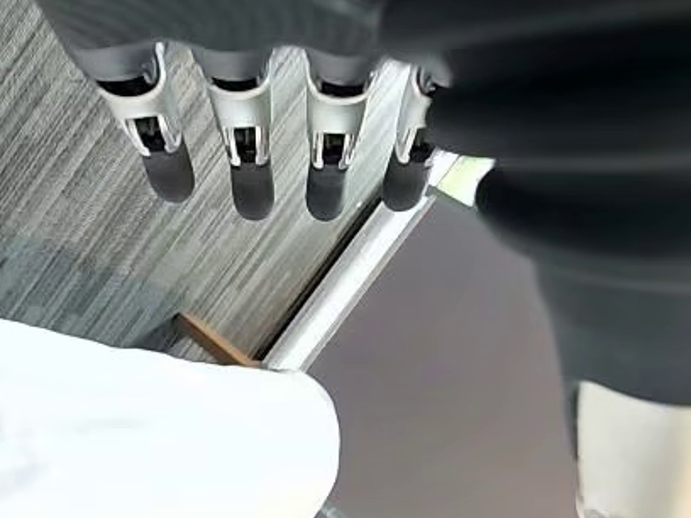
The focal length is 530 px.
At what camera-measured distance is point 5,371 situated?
0.353m

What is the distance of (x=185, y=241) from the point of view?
1128mm

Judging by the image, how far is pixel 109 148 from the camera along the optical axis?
2.967 ft

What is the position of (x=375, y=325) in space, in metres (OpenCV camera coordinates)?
(0.086, 0.196, 1.528)

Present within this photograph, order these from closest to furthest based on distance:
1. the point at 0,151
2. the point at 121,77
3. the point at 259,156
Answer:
the point at 121,77, the point at 259,156, the point at 0,151

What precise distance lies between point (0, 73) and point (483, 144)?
0.857 metres

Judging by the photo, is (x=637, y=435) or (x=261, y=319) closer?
(x=637, y=435)

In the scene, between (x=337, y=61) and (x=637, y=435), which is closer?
(x=637, y=435)

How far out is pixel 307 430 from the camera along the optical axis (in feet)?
2.283

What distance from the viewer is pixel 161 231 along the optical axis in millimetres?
1066

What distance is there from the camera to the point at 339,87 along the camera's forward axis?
14.6 cm

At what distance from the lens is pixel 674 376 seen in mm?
69

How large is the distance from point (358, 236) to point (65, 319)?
81.9 cm

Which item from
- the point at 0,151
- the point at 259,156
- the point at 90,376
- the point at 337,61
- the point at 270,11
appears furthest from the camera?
the point at 0,151

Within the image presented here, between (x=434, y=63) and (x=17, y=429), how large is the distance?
361 millimetres

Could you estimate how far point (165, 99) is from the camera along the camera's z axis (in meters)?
0.130

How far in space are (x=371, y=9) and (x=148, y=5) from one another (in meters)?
0.032

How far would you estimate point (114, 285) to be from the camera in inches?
40.93

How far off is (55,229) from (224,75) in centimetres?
88.9

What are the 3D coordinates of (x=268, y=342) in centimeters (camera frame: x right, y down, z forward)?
(-23.5, 25.5, 158.1)

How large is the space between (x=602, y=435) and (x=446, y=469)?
4.724 feet

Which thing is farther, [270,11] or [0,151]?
[0,151]

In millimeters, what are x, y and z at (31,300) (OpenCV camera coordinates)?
(-555, 74, 917)
